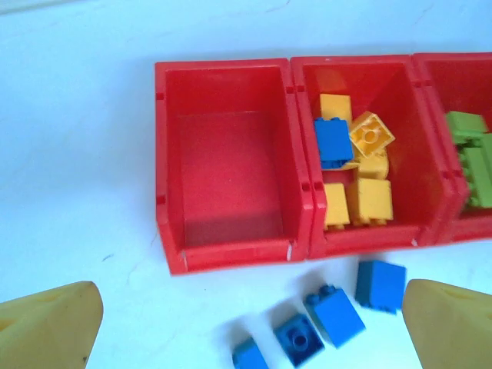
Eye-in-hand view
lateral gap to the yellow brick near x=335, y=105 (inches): right 3.5
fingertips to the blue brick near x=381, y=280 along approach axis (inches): 5.4
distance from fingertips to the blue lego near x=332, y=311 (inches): 7.7
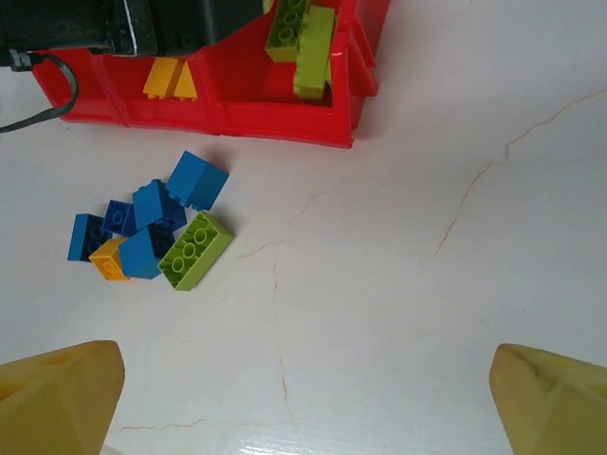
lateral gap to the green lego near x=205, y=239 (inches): left 3.3
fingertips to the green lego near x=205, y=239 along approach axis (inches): 8.0
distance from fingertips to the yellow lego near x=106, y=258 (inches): 12.4
